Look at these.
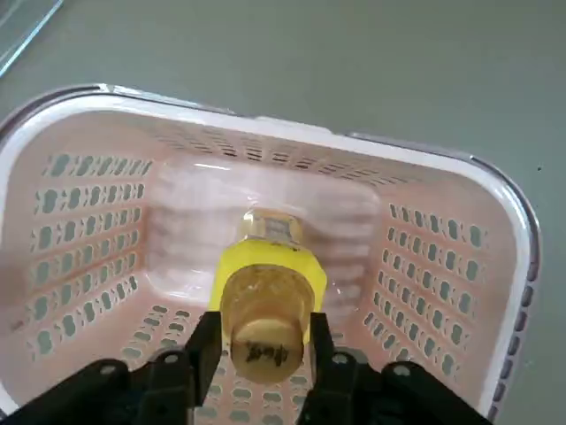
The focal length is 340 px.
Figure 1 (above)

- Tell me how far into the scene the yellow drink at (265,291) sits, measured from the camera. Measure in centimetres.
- The camera is 15.7 centimetres from the yellow drink at (265,291).
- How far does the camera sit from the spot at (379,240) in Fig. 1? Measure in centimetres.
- I'd estimate 34.5 centimetres.
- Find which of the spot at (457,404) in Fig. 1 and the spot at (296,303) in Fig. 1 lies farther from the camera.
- Probably the spot at (296,303) in Fig. 1.
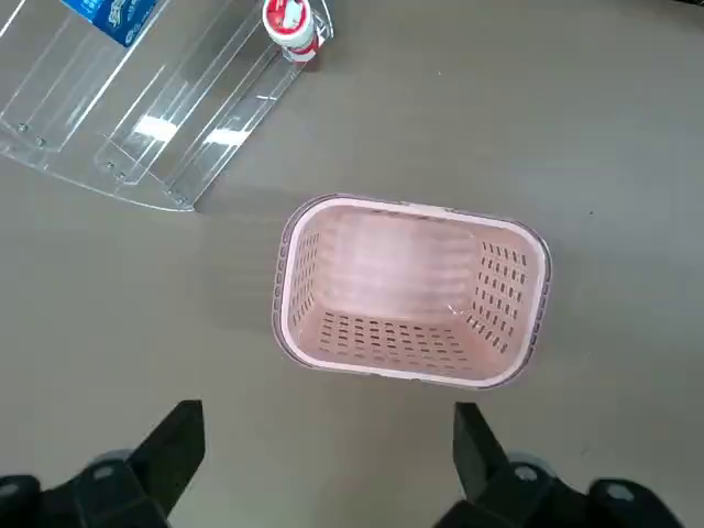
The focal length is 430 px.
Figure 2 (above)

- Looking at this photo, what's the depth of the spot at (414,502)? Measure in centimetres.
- Its depth is about 71.8 centimetres.
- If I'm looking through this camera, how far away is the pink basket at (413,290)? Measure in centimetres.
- That's 64.4 centimetres.
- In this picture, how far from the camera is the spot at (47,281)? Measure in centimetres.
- 63.6 centimetres from the camera.
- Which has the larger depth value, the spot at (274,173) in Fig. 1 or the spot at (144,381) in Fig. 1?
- The farther one is the spot at (274,173) in Fig. 1.
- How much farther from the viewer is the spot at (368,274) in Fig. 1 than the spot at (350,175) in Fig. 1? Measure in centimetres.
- 4.7 centimetres.
